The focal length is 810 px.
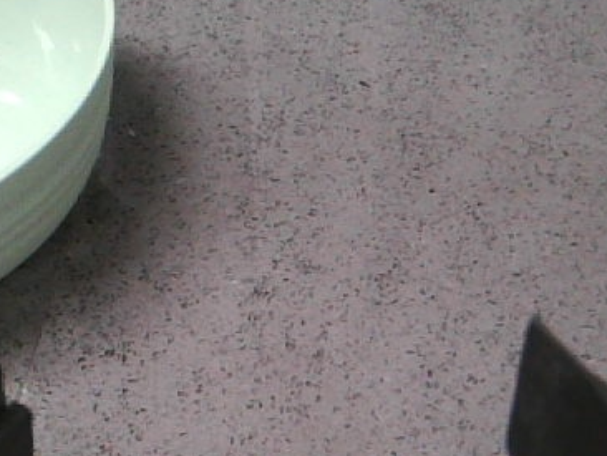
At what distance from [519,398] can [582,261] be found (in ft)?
0.796

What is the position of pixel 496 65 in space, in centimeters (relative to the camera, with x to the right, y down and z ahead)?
(9.6, -8.1, 41.4)

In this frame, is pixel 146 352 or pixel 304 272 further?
pixel 304 272

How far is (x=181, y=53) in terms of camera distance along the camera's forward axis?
0.415 metres

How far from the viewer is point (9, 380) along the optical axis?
0.106 meters

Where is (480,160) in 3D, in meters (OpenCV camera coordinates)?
(0.079, -0.031, 0.374)

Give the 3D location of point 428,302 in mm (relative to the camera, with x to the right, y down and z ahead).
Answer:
(49, 29, 327)

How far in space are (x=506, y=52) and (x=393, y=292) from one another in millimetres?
162

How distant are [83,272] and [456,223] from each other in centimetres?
15.7

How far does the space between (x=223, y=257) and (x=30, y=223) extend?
0.298ft

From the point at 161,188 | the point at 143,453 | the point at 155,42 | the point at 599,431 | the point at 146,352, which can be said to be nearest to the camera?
the point at 599,431

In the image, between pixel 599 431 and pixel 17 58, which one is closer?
pixel 599 431

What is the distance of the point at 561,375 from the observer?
4.14 inches

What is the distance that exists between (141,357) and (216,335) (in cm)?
2.9

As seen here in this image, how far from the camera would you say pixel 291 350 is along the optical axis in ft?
1.020

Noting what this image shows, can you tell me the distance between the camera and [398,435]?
0.292m

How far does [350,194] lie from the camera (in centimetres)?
35.9

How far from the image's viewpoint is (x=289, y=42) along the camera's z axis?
16.63 inches

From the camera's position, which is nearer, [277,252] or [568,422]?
[568,422]

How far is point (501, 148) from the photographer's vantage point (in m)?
0.379

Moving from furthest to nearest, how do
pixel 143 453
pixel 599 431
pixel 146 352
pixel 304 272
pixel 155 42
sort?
pixel 155 42
pixel 304 272
pixel 146 352
pixel 143 453
pixel 599 431

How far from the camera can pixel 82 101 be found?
0.831ft
